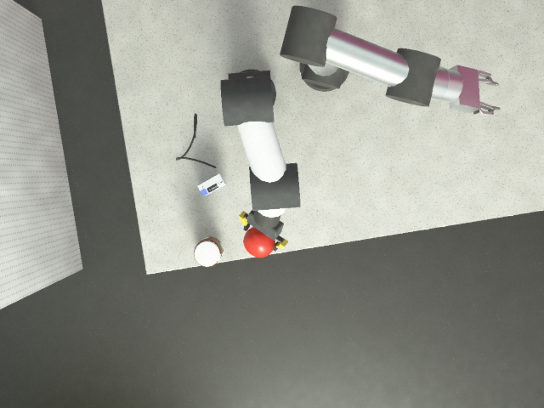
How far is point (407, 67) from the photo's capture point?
2503 mm

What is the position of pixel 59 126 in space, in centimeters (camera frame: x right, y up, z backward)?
(-73.2, 26.7, -394.6)

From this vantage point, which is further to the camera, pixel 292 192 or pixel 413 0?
pixel 413 0

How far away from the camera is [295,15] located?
2432mm

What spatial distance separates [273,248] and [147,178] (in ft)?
1.595

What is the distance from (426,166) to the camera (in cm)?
300.6

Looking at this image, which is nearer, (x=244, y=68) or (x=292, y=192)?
(x=292, y=192)

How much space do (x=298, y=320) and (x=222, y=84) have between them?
5.646 ft

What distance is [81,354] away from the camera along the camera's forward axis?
156.25 inches

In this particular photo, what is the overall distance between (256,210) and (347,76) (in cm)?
61.8

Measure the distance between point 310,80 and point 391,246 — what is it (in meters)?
1.209

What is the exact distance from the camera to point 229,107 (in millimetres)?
2367

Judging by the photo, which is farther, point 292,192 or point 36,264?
point 36,264

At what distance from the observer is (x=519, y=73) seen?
299.9cm

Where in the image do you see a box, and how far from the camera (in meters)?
(212,184), 2.916 meters

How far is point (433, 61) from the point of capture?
2509mm

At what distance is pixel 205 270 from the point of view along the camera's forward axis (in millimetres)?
3959

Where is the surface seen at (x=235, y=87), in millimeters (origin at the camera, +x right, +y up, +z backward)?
(-76, 242, -2373)
